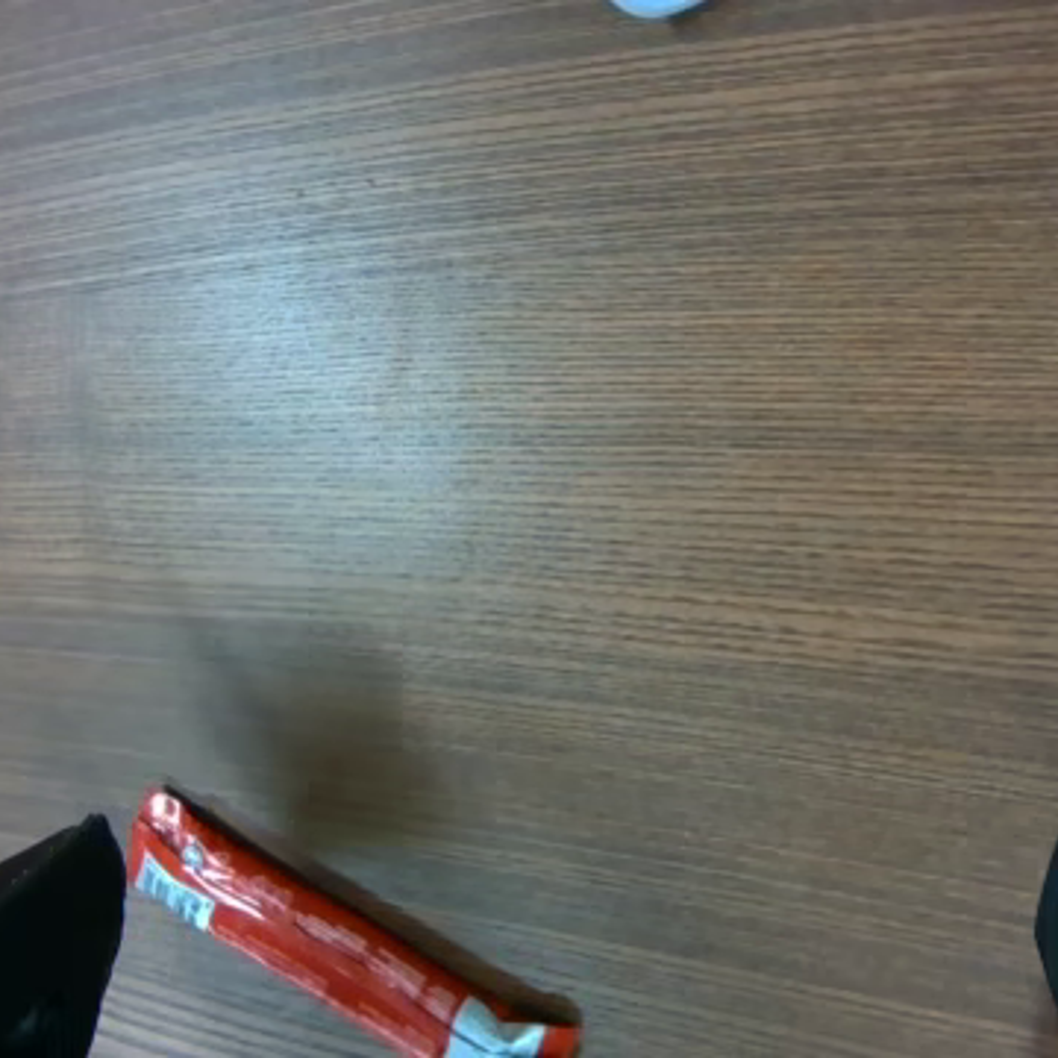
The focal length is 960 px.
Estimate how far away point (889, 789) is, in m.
0.230
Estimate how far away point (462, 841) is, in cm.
26.7
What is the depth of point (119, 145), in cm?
29.8
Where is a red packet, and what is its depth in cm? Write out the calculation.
Position in the image: (216, 877)
Edges: (317, 997), (365, 916)
Span in pixels = sqrt((365 - 317)^2 + (997 - 916)^2) = 94 px
Real span ≈ 2.8 cm
Depth = focal length * real span / span in pixels = 960 * 2.8 / 94 = 28.6 cm
